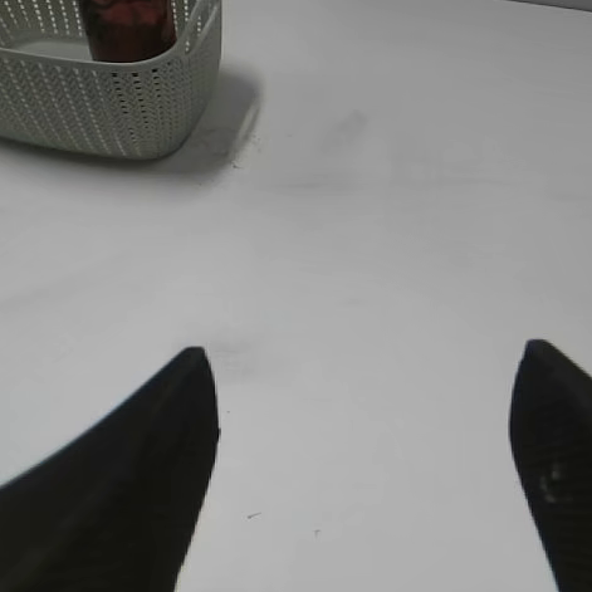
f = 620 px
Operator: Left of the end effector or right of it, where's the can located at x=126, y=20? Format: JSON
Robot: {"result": "left"}
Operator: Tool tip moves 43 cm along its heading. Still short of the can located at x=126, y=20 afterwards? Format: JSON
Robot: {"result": false}
